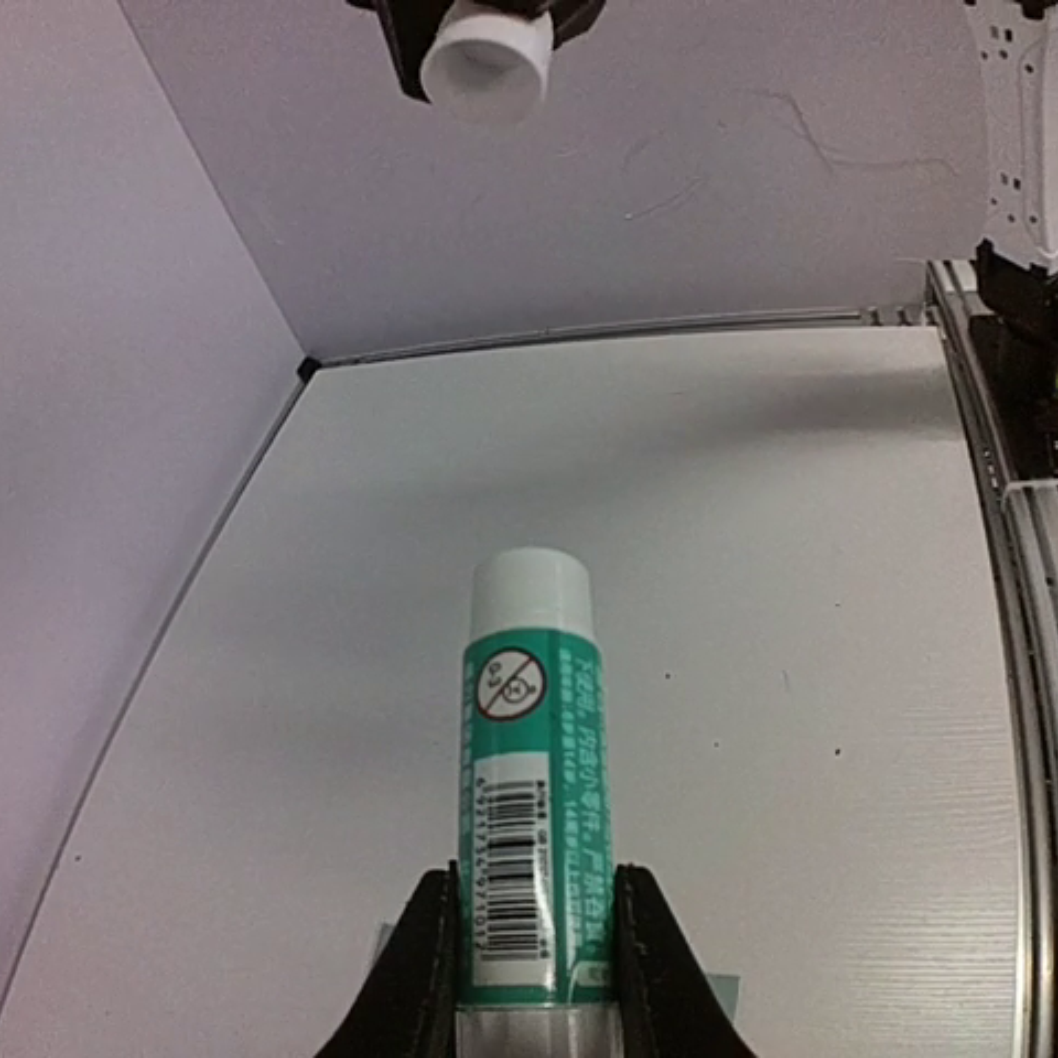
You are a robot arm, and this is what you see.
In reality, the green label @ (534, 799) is 2 cm wide.
